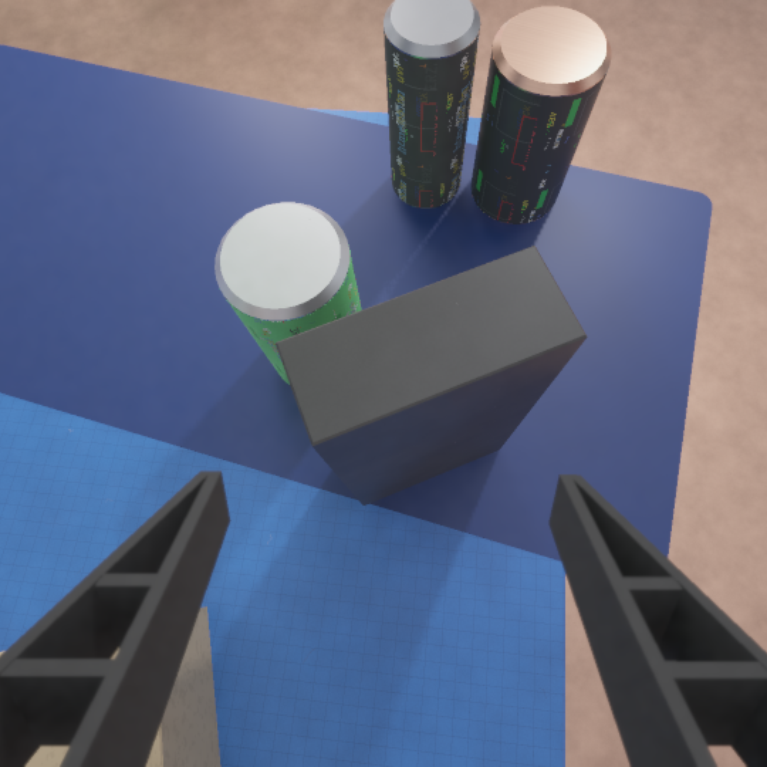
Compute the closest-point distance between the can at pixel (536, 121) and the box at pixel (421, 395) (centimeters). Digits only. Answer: 13.9
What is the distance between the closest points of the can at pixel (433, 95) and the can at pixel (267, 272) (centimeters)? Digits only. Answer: 10.0
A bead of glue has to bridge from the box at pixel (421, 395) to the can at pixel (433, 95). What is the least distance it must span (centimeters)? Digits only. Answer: 15.2
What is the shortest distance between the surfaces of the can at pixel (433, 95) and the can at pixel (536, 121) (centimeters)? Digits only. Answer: 0.8
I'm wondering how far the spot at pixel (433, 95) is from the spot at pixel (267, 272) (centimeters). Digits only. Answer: 14.9
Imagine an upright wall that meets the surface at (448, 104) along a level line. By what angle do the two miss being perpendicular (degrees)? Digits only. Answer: 90
